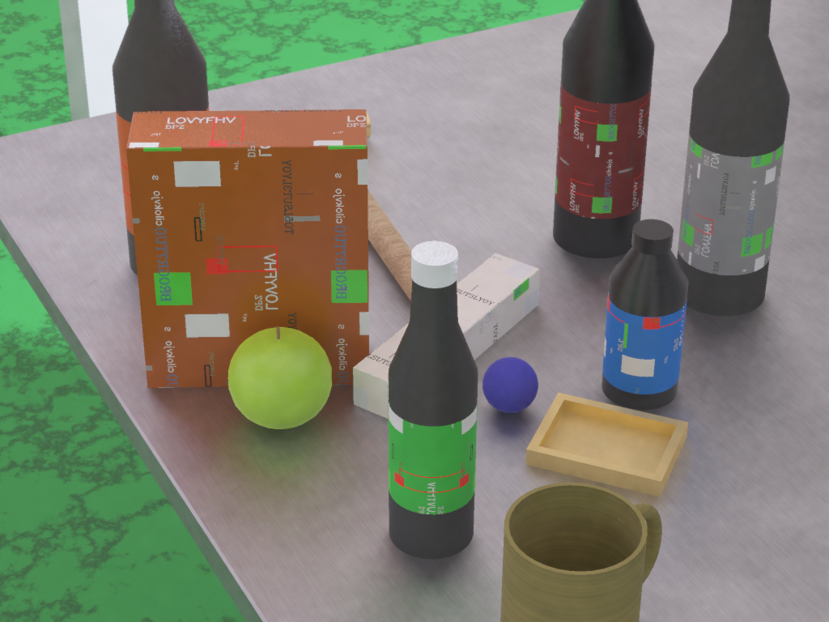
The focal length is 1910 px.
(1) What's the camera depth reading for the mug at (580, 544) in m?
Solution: ~1.25 m
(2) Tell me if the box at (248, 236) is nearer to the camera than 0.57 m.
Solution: no
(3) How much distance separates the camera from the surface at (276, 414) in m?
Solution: ~1.41 m
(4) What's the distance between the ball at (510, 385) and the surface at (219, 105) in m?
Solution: ~0.58 m
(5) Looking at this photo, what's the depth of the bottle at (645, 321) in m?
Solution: ~1.43 m
